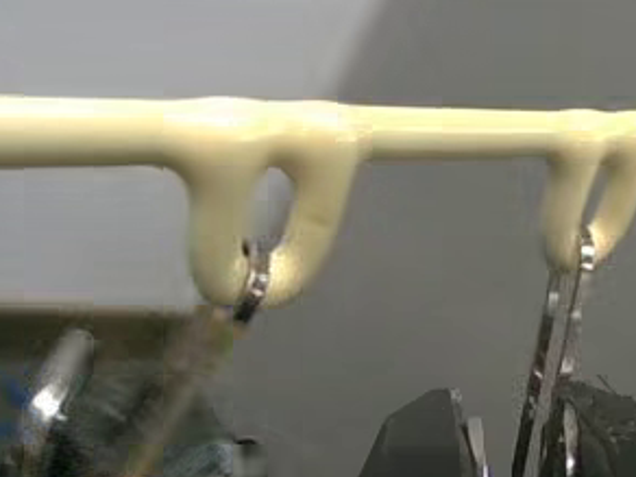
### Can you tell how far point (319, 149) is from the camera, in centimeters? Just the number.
8.5

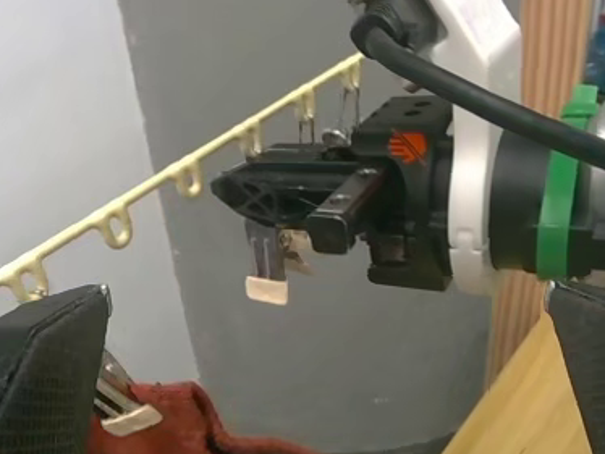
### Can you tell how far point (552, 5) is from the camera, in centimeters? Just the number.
44.7

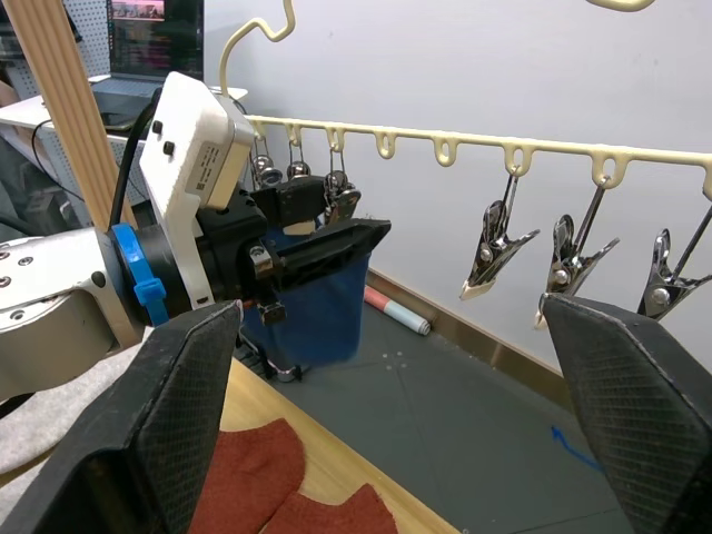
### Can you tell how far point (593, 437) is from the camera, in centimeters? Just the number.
8.4

